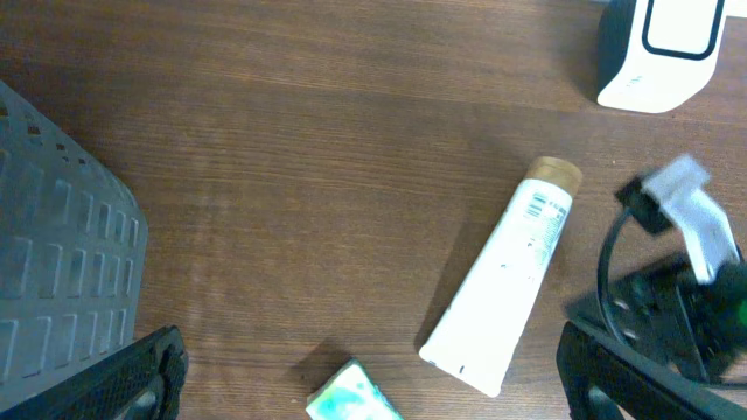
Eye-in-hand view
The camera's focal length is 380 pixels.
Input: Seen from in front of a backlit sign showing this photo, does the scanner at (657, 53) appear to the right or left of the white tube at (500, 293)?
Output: Right.
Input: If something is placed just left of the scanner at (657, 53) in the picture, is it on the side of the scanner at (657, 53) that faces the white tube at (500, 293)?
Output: Yes.
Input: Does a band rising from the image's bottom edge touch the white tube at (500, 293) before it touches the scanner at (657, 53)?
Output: Yes.
